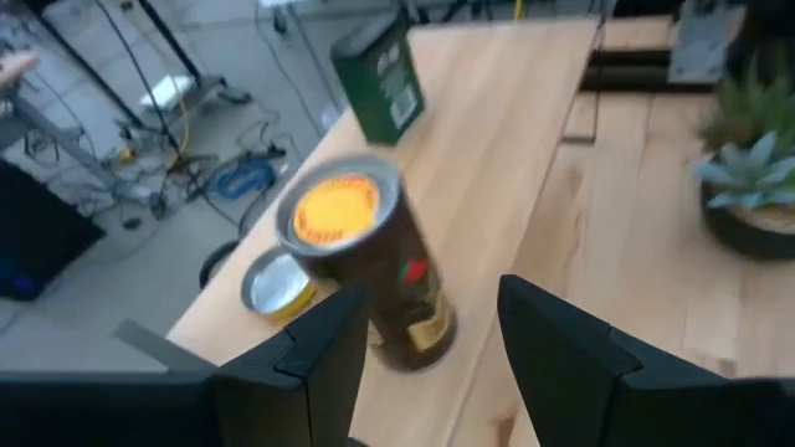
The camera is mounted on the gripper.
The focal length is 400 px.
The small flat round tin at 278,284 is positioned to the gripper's left.
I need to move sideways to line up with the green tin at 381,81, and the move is 2.4 cm left.
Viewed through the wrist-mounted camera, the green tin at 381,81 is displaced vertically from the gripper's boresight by 5.6 cm up.
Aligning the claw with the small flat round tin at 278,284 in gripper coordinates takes 8.7 cm left and 6.4 cm down.
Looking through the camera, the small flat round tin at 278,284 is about 25.1 cm away.
